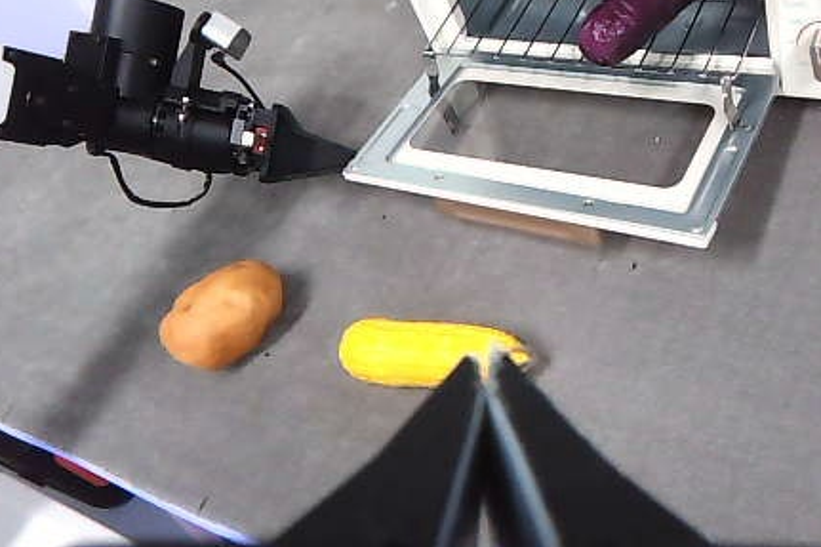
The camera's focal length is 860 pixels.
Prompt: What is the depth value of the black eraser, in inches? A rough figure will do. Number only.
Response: can't see any black eraser

Prompt: Give the pixel coordinates of the yellow corn cob.
Response: <427, 351>

Prompt: I need the width of the orange-brown rounded vegetable. (in inches) A rough figure will do. Number only.
Response: 4

